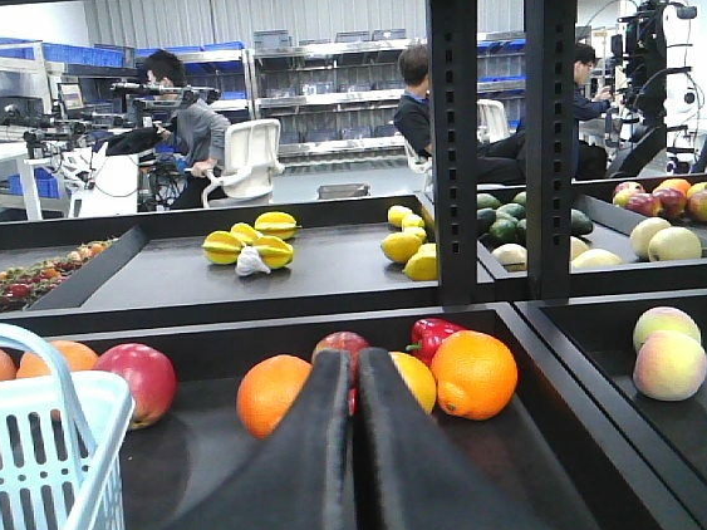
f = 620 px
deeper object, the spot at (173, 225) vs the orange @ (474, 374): The spot at (173, 225).
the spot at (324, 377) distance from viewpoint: 10.4 cm.
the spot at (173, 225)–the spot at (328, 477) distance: 161.8 cm.
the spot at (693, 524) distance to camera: 43.4 cm.
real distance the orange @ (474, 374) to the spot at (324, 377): 59.7 cm.
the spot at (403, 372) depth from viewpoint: 67.3 cm.
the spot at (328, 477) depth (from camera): 7.6 cm.
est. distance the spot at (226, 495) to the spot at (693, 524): 46.2 cm.
